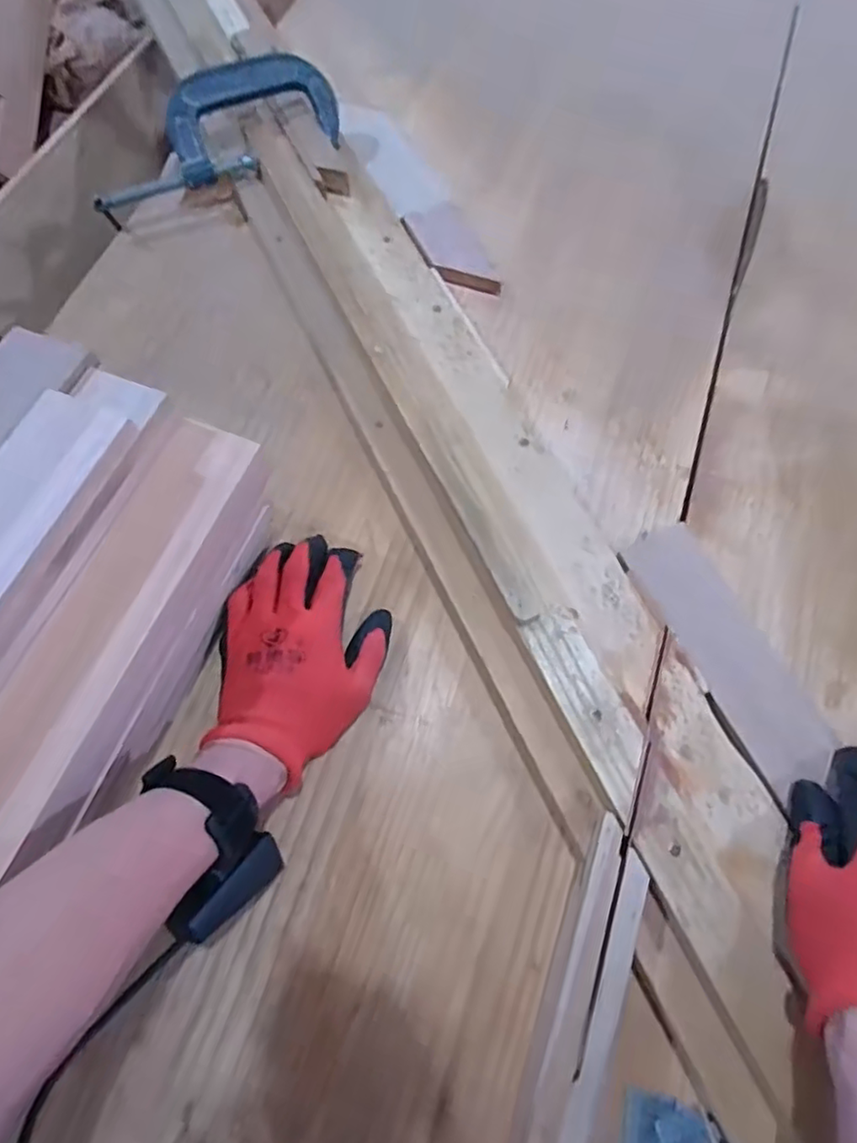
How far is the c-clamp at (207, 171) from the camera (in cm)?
64.4
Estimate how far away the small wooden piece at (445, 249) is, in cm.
62.9
